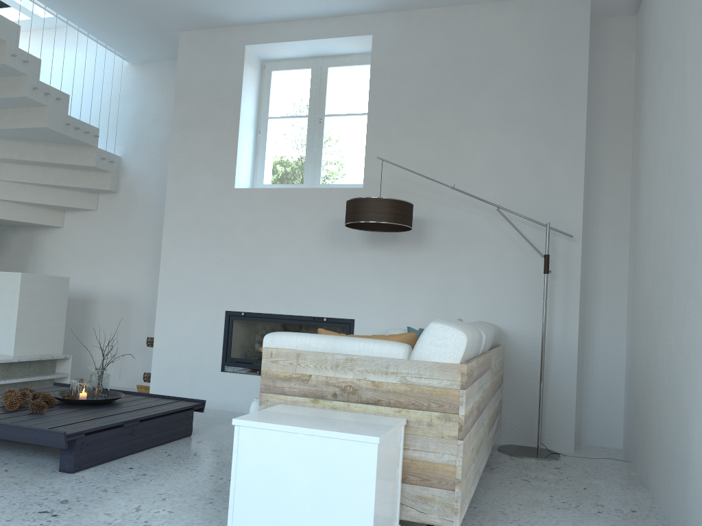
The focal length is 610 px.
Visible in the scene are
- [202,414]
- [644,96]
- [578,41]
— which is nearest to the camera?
[644,96]

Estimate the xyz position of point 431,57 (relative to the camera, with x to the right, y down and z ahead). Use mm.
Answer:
(615, -1633, 4644)

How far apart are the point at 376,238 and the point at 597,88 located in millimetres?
2038

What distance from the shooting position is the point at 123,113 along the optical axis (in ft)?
20.1

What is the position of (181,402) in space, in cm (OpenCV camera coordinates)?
(-112, 87, 401)

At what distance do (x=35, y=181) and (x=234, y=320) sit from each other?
2.57 metres

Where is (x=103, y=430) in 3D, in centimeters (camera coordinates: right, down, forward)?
(-128, 83, 316)

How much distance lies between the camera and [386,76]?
187 inches

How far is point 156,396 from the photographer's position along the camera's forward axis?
4158mm

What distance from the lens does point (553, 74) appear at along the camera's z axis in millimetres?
4359

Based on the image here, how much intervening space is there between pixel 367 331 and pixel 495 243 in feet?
3.79

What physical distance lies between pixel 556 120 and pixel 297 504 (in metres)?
3.43

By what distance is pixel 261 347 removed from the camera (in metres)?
4.89

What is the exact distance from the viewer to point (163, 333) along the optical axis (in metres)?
5.16

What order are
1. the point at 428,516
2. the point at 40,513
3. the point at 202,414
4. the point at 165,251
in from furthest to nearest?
1. the point at 165,251
2. the point at 202,414
3. the point at 40,513
4. the point at 428,516

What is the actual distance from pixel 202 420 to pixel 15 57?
10.7 feet

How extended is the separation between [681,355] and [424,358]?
48.6 inches

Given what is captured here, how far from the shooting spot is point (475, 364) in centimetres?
243

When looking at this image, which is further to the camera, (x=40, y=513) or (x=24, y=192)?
(x=24, y=192)

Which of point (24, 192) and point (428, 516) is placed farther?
point (24, 192)

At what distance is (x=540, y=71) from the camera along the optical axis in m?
4.39

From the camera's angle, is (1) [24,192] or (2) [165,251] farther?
(1) [24,192]

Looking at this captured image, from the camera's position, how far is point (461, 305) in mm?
4421
